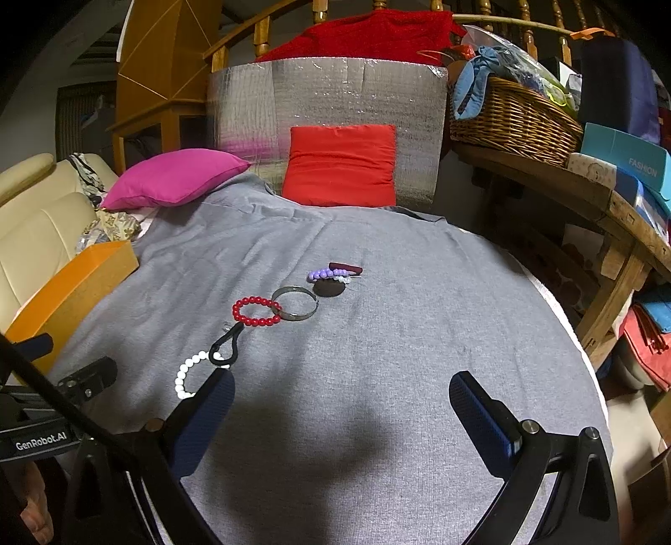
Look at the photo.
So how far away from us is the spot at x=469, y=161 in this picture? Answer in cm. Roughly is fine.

around 72 centimetres

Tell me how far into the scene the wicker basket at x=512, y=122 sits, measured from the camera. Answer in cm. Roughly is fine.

around 43 centimetres

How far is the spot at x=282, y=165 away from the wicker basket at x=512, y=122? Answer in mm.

around 891 millimetres

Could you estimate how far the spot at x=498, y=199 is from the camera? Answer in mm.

around 880 millimetres

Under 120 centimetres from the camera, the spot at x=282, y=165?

yes

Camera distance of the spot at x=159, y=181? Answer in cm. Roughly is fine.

around 50 centimetres

